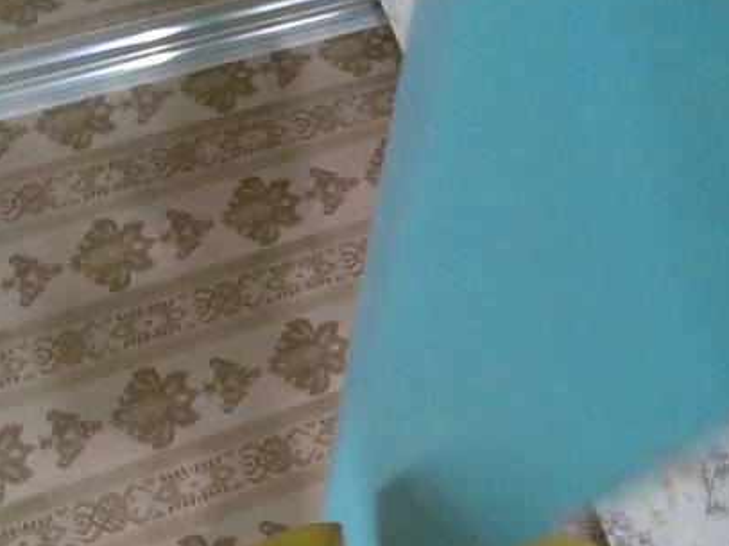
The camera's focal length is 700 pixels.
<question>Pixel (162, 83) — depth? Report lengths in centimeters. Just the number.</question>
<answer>67.7</answer>
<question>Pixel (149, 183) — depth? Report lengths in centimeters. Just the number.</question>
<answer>64.5</answer>
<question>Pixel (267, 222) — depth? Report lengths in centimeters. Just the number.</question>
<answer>64.0</answer>
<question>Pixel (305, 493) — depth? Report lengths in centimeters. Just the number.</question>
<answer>56.9</answer>
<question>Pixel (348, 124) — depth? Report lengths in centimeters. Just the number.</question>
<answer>67.4</answer>
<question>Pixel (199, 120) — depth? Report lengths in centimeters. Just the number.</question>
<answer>66.7</answer>
